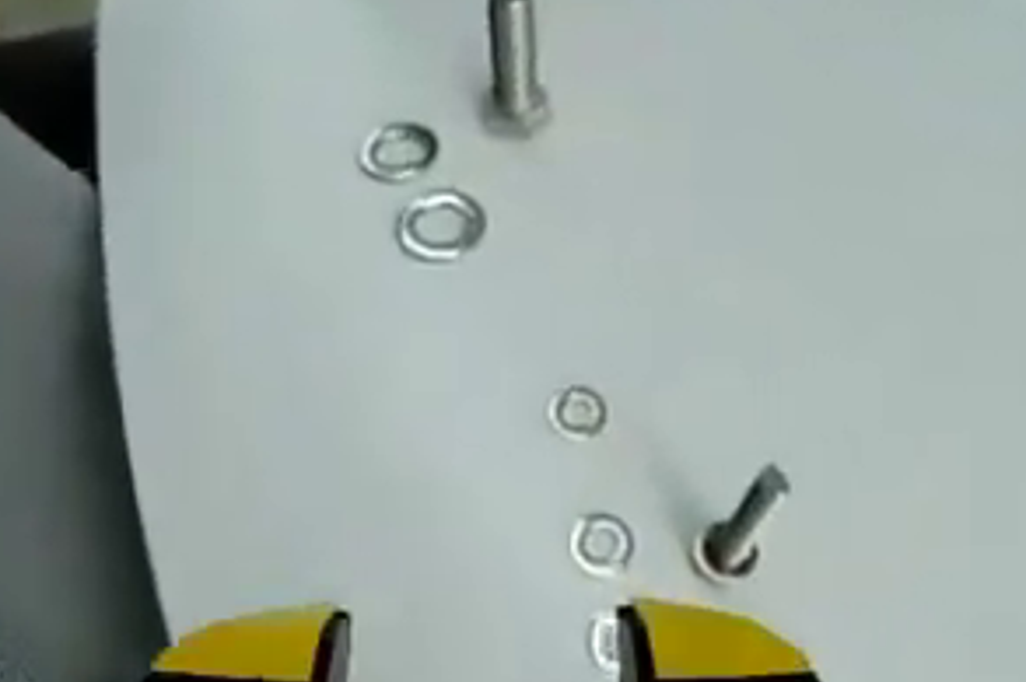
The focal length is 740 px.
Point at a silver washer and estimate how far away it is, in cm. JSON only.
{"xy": [446, 222], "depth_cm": 29.7}
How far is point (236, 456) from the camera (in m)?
0.239
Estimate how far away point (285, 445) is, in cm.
24.1
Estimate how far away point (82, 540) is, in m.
0.232
